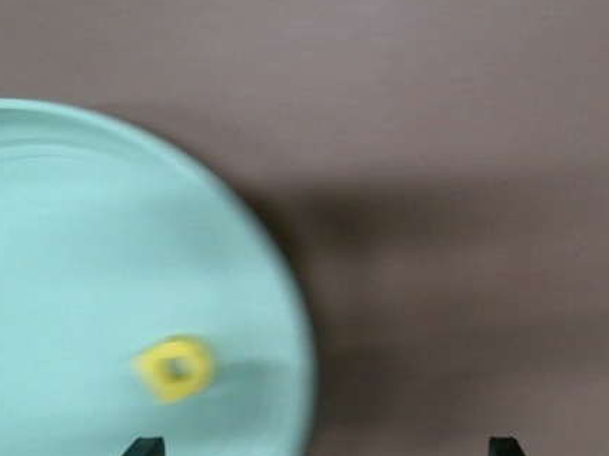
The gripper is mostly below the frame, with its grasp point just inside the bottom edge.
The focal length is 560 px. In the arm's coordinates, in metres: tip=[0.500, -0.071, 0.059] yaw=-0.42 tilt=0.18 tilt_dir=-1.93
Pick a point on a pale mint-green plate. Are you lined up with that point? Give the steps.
Pale mint-green plate: at (67, 242)
Spot straight below the gripper: (336, 346)
Gap right in the picture ≈ -0.102 m
Gap up in the picture ≈ 0.049 m
Picture right, in the arm's axes = (cos(yaw), sin(yaw)) = (cos(-0.42), sin(-0.42)) = (0.913, -0.408)
Picture up, in the arm's axes = (-sin(yaw), cos(yaw)) = (0.408, 0.913)
Move = gap right * picture right + gap up * picture up = -0.102 * (0.913, -0.408) + 0.049 * (0.408, 0.913) = (-0.073, 0.086) m
Target = tip + move = (0.500, -0.071) + (-0.073, 0.086) = (0.427, 0.015) m
Length of the move = sqrt((-0.073)^2 + 0.086^2) = 0.113 m
Lined up (within 0.02 m)? 0.113 >= 0.02, so no
